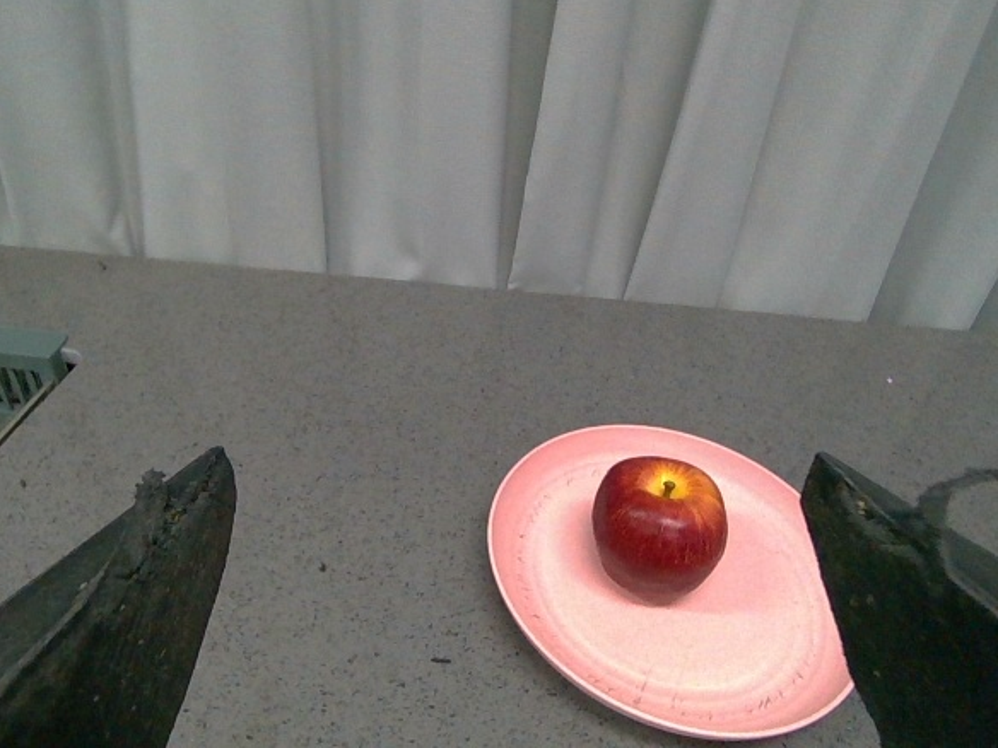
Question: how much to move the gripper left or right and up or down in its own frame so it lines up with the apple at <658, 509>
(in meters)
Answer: 0.108 meters to the right, 0.203 meters down

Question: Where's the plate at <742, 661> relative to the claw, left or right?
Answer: Right

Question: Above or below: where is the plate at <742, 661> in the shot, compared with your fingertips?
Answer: Below

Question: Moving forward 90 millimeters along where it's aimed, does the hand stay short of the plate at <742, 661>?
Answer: Yes

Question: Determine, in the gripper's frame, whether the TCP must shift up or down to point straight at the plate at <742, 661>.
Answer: Down

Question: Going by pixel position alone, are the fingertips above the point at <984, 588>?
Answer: Yes

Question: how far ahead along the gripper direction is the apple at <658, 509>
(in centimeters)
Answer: 20.7 centimeters

